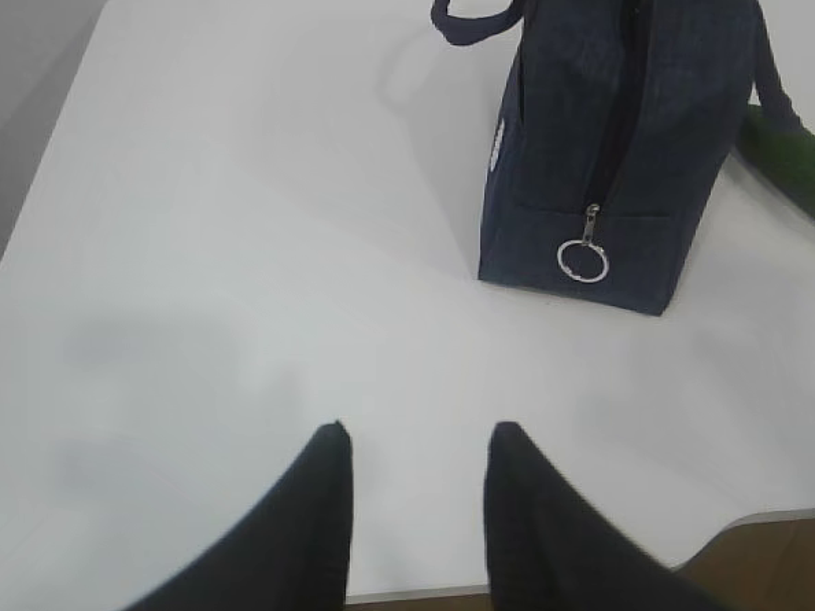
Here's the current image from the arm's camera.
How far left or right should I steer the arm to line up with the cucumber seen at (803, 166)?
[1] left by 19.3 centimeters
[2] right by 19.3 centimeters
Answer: [2] right by 19.3 centimeters
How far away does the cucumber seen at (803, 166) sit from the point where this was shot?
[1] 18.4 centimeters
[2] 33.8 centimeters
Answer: [2] 33.8 centimeters
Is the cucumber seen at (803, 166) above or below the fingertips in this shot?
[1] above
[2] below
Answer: [1] above
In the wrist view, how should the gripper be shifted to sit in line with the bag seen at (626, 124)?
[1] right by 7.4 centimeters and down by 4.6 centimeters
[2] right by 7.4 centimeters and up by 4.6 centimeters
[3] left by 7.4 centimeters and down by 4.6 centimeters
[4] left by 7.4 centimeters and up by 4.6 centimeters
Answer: [2] right by 7.4 centimeters and up by 4.6 centimeters
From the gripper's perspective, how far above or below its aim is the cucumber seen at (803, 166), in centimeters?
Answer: Up by 1.4 centimeters
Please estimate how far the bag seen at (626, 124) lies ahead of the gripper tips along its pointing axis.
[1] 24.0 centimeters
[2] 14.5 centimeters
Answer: [2] 14.5 centimeters
